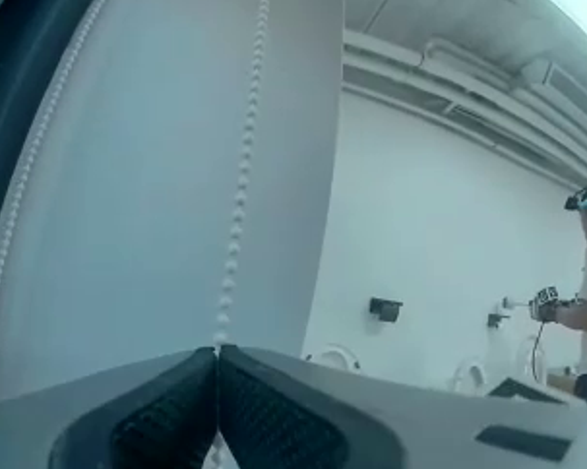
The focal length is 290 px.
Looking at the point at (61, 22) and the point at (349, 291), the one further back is the point at (349, 291).
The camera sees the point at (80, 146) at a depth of 0.16 m.
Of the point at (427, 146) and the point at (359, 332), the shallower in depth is the point at (359, 332).
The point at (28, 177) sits 0.14 m from the camera.
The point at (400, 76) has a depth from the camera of 1.81 m.
